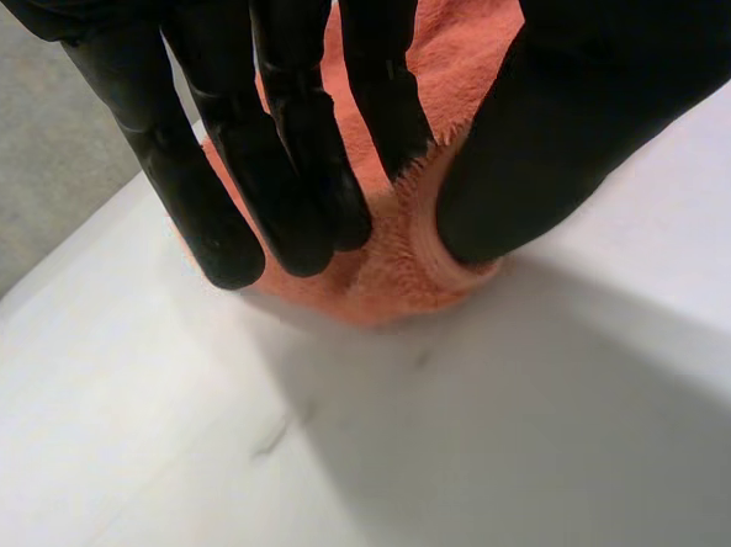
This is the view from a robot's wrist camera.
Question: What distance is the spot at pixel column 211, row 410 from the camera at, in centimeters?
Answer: roughly 22.6 centimeters

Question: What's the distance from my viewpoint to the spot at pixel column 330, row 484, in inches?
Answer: roughly 6.7 inches

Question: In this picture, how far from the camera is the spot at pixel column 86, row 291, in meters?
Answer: roughly 0.424 meters

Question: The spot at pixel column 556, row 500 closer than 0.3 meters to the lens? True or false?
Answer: true

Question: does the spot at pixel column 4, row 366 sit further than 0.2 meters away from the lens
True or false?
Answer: true

